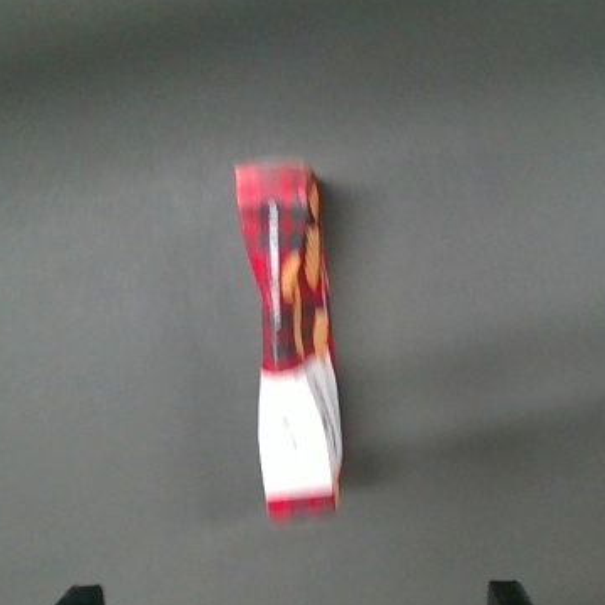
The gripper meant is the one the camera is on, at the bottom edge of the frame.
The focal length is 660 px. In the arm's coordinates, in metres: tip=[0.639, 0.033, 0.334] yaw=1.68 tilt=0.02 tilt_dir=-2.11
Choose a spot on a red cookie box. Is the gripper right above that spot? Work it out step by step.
Red cookie box: pixel (292, 363)
Going straight down, the gripper lands at: (325, 405)
Offset right in the picture: about -0.018 m
Offset up in the picture: about 0.028 m
Picture right, in the arm's axes = (cos(yaw), sin(yaw)) = (cos(1.68), sin(1.68)) = (-0.109, 0.994)
Picture up, in the arm's axes = (-sin(yaw), cos(yaw)) = (-0.994, -0.109)
Move = offset right * picture right + offset up * picture up = -0.018 * (-0.109, 0.994) + 0.028 * (-0.994, -0.109) = (-0.026, -0.021) m
New position = tip + move = (0.639, 0.033) + (-0.026, -0.021) = (0.613, 0.012) m
Length of the move = sqrt((-0.026)^2 + (-0.021)^2) = 0.033 m
Lined up (within 0.02 m)? 0.033 >= 0.02, so no
